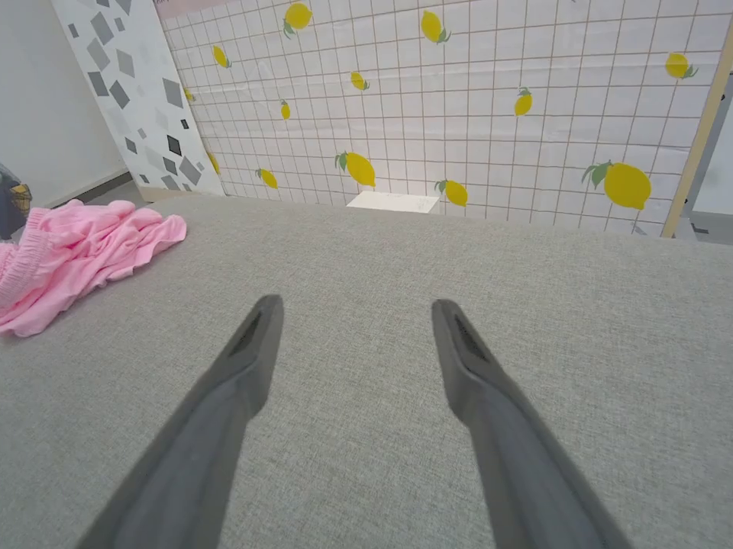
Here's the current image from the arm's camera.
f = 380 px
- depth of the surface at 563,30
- 64.2 centimeters
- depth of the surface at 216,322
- 29.7 centimeters
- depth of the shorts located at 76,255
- 35.1 centimeters
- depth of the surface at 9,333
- 33.5 centimeters
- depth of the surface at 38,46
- 138.6 centimeters
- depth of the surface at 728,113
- 74.3 centimeters
